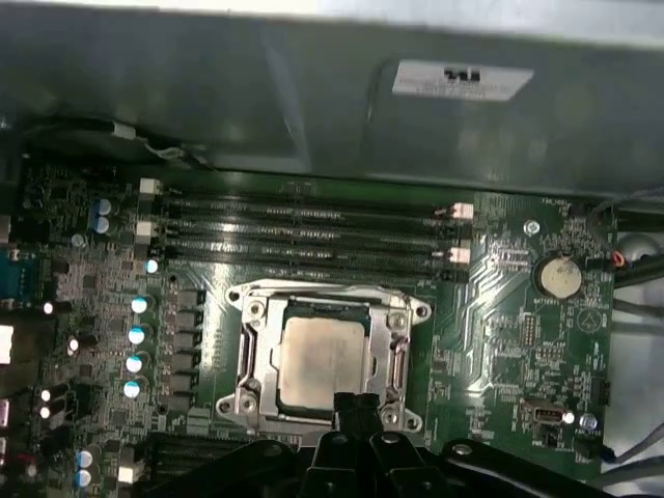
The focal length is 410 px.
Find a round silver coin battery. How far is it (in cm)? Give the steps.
Pixel: (559, 276)
Edges: (541, 287), (579, 269)
Size in the image = sqrt((579 - 541)**2 + (287 - 269)**2) = 42 px
Real size ~ 2.1 cm
Depth = focal length * real size / size in the image = 410 * 2.1 / 42 = 20.5 cm
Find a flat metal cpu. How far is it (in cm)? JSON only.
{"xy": [323, 360], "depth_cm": 19.7}
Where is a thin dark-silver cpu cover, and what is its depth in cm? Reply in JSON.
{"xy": [397, 358], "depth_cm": 19.9}
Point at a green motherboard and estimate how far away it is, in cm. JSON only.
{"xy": [508, 311], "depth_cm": 20.5}
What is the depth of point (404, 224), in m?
0.204
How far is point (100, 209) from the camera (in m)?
0.201
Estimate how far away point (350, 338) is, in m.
0.197
